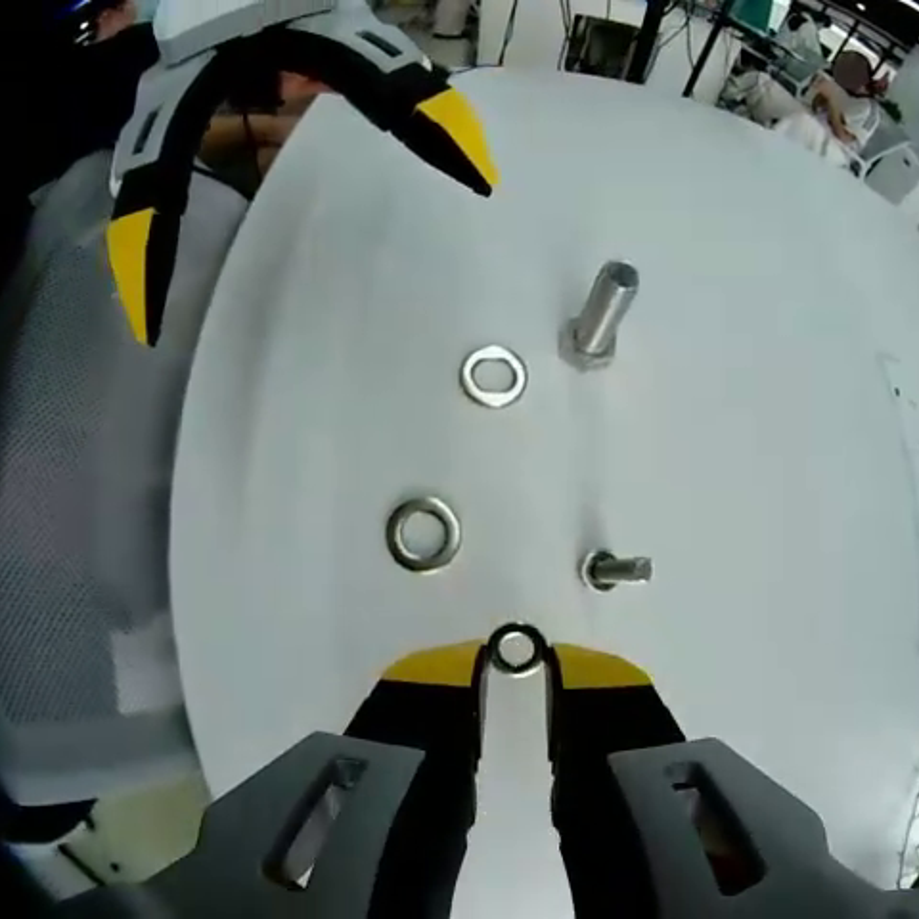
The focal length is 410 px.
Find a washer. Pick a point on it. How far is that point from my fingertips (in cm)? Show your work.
Where the fingertips would meet: at (512, 654), depth ≈ 12.5 cm
Washer: at (496, 401), depth ≈ 20.6 cm
Ahead = object depth - fingertip depth = 20.6 - 12.5 = 8.1 cm
Right of the fingertips ≈ -0.6 cm
Down from the fingertips ≈ -9.6 cm
Total distance = √(ahead² + right² + down²) = √(8.1² + (-0.6)² + (-9.6)²) = 12.6 cm
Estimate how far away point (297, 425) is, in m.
0.198
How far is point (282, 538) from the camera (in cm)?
18.4
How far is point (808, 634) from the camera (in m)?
0.186
